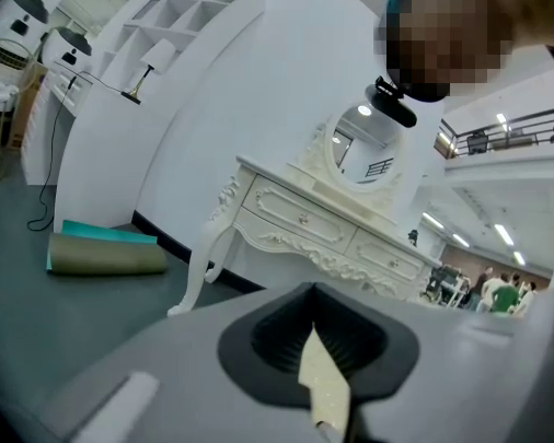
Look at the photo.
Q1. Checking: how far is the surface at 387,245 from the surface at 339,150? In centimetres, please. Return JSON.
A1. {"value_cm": 63.4}

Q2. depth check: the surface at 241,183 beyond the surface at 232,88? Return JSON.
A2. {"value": false}

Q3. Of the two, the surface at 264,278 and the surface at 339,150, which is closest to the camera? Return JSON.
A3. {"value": "surface at 339,150"}

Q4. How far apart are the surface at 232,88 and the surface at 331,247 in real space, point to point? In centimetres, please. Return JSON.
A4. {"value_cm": 105.6}

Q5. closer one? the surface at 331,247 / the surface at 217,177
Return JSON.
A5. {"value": "surface at 331,247"}

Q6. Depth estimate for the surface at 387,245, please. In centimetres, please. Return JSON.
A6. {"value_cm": 52.8}

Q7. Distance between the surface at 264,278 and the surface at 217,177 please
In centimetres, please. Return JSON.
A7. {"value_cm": 66.2}

